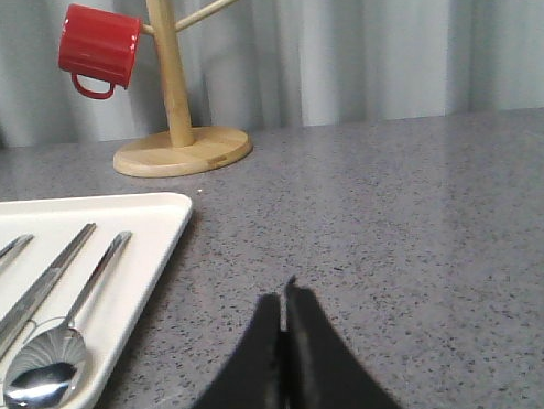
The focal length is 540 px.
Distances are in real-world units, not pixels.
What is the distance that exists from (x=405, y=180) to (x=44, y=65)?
47.2 cm

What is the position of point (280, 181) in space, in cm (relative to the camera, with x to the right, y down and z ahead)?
(0.8, -2.1, 49.8)

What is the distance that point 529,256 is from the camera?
1.102ft

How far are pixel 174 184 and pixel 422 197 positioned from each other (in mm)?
230

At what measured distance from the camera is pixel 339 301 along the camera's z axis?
12.17 inches

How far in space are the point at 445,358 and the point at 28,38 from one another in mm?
614

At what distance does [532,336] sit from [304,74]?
0.453m

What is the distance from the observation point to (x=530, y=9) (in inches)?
23.95

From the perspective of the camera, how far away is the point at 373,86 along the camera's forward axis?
2.166 feet

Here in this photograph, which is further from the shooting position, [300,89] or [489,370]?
[300,89]

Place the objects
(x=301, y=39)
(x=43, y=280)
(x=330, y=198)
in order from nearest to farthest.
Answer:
1. (x=43, y=280)
2. (x=330, y=198)
3. (x=301, y=39)

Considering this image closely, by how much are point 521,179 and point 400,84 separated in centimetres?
24.3

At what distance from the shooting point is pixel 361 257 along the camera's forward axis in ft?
1.160

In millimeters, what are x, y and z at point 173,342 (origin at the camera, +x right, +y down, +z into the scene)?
(-52, 72, 290)

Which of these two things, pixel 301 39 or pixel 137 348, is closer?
pixel 137 348

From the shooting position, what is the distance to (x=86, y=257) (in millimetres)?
389

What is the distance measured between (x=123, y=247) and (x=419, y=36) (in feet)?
1.399

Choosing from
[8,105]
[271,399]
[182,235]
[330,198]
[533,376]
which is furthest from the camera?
[8,105]

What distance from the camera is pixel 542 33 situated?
0.618 meters

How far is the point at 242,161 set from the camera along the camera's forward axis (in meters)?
0.563

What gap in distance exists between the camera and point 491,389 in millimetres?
237

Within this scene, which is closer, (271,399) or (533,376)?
(271,399)

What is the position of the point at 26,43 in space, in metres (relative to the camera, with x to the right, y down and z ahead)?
(-0.298, -0.196, 0.660)
